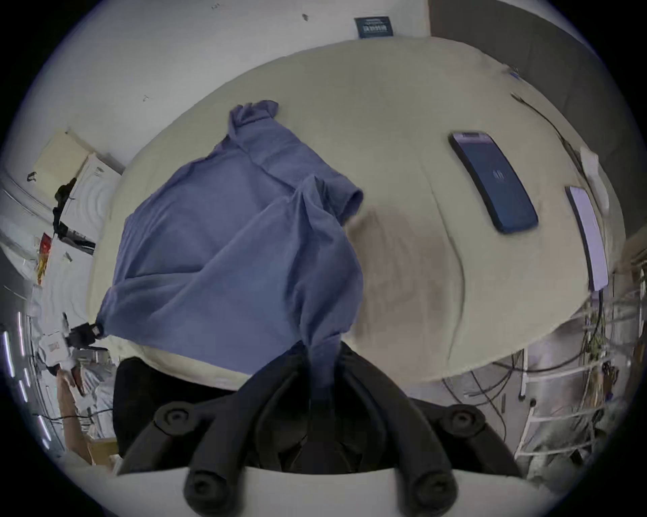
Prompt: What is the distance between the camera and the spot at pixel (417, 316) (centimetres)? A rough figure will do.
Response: 15 centimetres or so.

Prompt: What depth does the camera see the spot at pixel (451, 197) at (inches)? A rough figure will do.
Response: It's about 7 inches away.

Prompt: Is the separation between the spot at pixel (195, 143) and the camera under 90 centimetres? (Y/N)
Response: Y

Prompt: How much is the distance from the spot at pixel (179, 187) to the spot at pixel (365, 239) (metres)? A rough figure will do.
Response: Approximately 0.33 metres.

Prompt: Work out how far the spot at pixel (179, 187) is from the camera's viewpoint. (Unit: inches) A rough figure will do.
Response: That's 10 inches.

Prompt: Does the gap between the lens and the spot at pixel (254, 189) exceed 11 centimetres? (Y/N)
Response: Y

